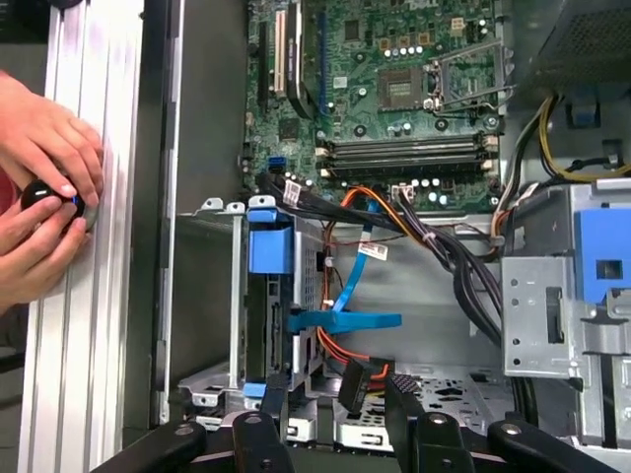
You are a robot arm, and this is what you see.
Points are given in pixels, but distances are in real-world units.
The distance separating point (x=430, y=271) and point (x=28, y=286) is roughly 42.8 centimeters.
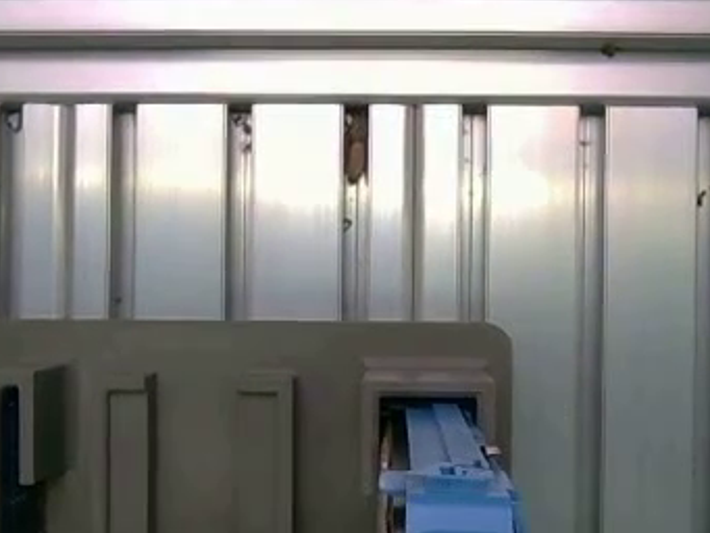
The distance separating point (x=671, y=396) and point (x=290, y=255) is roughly 13.8 centimeters.
